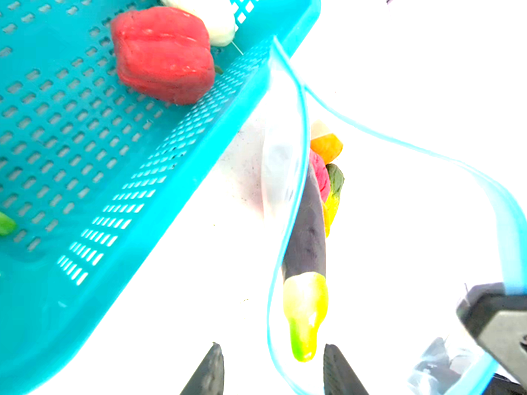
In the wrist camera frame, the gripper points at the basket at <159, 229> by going up.
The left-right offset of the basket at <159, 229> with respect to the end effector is 6.1 centimeters left.
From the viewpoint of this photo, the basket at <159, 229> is 13.2 centimeters away.
